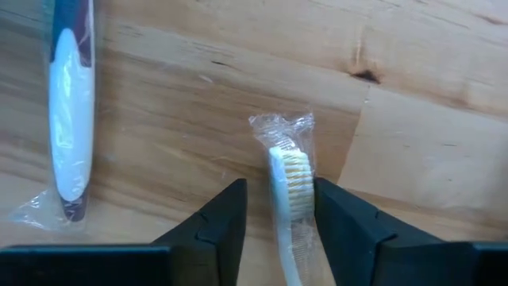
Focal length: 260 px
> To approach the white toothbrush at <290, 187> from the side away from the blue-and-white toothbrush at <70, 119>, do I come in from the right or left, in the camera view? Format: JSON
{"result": "right"}
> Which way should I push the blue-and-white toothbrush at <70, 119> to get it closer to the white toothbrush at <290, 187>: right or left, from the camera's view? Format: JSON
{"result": "right"}
